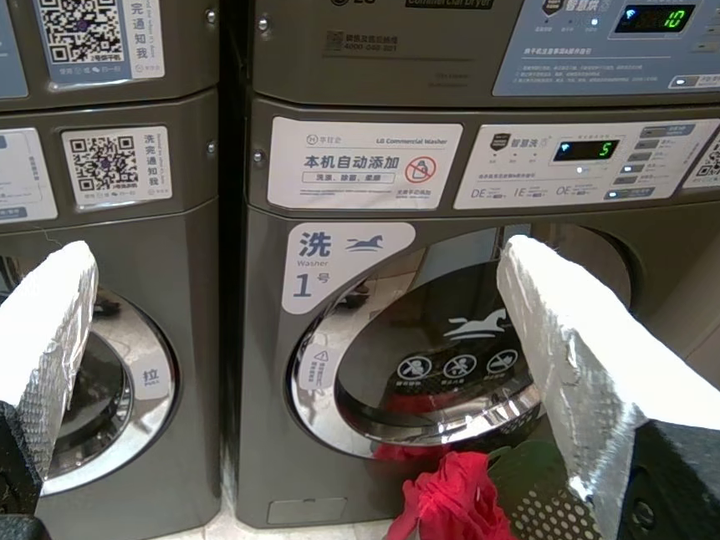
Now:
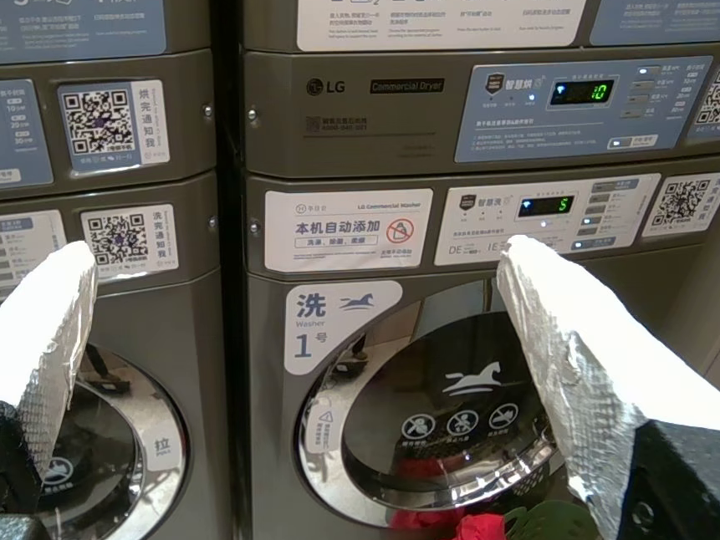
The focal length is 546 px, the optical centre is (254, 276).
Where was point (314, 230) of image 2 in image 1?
[325, 164]
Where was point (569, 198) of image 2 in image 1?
[613, 142]
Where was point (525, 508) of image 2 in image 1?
[510, 447]
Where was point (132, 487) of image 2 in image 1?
[119, 413]
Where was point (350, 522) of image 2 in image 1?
[336, 452]
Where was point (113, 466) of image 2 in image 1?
[102, 387]
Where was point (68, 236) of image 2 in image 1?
[48, 160]
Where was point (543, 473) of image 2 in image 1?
[531, 414]
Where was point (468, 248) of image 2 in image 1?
[493, 192]
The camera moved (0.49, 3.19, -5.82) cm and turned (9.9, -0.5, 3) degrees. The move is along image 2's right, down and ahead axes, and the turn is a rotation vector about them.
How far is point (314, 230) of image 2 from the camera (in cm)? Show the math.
Match in image 1: (325, 164)
Lens distortion: small
Corrected for the turn = (325, 164) rotated by (-9.9, 0.5, -3) degrees = (325, 256)
Disparity in y = 256 - 230 = 26 px
Pixels from centre = 256 - 276 = -20 px
Depth = (focal length * move down - pixels from centre * move ahead) / disparity = (546 * 3.19 - (-20) * (-5.82)) / 26 = (1741.74 - 116.4) / 26 = 1625.34 / 26 = 62.5 cm
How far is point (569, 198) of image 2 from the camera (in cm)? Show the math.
Match in image 1: (613, 142)
Lens distortion: small
Corrected for the turn = (613, 142) rotated by (-9.9, 0.5, -3) degrees = (604, 220)
Disparity in x = 604 - 569 = 35 px
Pixels from centre = 604 - 254 = 350 px
Depth = (focal length * move right - pixels from centre * move ahead) / disparity = (546 * 0.49 - 350 * (-5.82)) / 35 = (267.54 - (-2037)) / 35 = 2304.54 / 35 = 65.8 cm
